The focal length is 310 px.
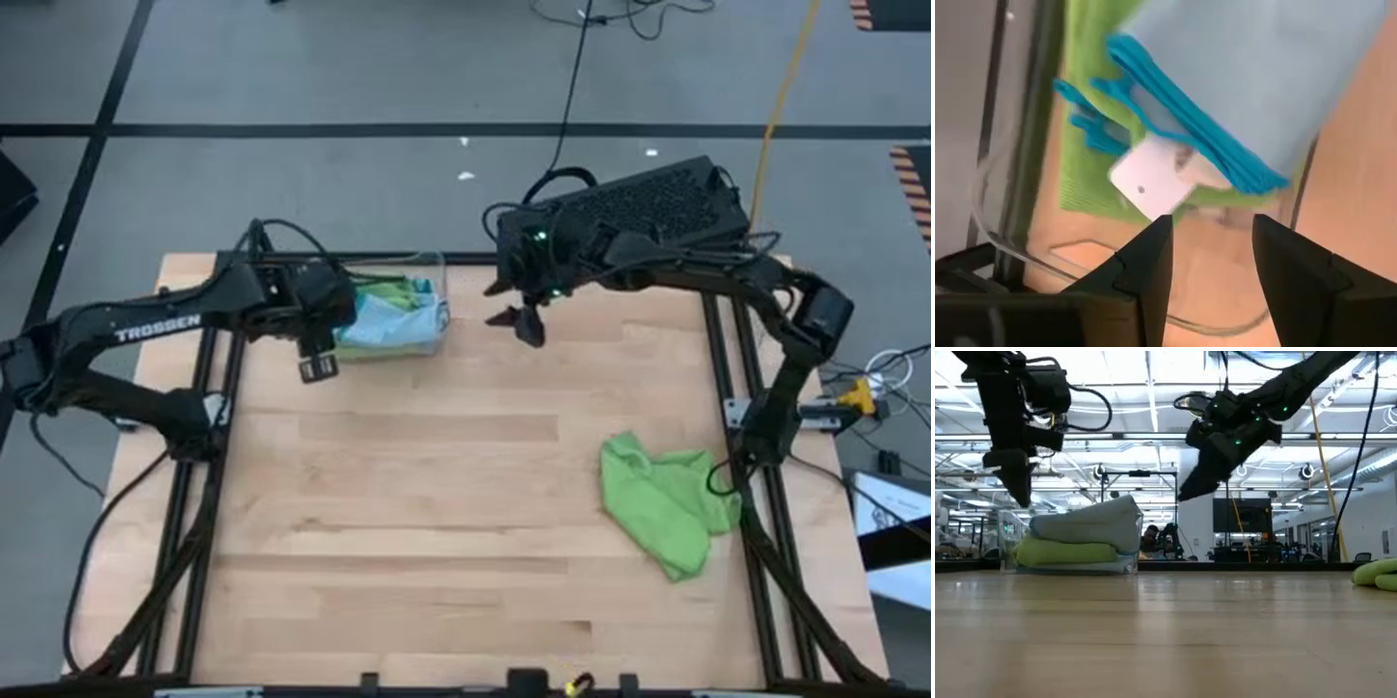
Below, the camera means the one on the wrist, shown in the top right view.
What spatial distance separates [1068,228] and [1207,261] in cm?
13.2

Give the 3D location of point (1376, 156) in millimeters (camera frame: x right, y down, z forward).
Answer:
(128, -11, 180)

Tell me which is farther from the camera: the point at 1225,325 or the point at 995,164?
the point at 995,164

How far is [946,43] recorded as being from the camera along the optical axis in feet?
5.23

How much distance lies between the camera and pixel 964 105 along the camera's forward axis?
1601 millimetres

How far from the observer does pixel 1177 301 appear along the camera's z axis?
0.816ft

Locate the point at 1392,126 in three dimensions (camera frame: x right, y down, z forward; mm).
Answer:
(134, -28, 175)

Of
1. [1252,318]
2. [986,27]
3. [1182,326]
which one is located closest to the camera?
[1252,318]

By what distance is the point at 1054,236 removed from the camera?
0.963ft

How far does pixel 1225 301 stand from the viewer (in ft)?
0.76

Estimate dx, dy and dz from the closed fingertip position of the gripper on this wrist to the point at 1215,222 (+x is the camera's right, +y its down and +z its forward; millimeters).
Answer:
(19, 16, 118)

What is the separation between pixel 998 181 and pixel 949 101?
166.0 centimetres

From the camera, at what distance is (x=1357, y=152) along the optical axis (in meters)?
0.18

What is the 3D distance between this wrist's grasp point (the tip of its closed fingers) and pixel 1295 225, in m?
0.12

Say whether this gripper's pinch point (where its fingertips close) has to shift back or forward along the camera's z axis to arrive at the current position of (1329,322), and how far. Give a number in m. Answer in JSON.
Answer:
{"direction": "back", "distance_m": 0.052}

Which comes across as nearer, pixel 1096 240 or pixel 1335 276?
pixel 1335 276

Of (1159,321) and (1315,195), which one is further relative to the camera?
(1315,195)

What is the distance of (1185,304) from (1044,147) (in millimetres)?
184

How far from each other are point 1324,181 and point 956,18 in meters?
1.89

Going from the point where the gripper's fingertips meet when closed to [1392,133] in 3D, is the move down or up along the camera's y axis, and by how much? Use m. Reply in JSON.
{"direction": "up", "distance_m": 0.044}

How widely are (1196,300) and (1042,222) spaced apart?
15.9 cm

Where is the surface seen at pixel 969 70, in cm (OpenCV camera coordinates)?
(-94.7, -49.4, 155.6)

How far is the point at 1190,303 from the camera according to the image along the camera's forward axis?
0.24 m

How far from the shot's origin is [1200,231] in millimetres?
233

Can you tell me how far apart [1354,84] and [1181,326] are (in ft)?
0.71

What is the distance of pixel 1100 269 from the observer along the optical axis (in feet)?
0.22

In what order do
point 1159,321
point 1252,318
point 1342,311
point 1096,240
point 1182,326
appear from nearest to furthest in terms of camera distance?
point 1342,311, point 1159,321, point 1252,318, point 1182,326, point 1096,240
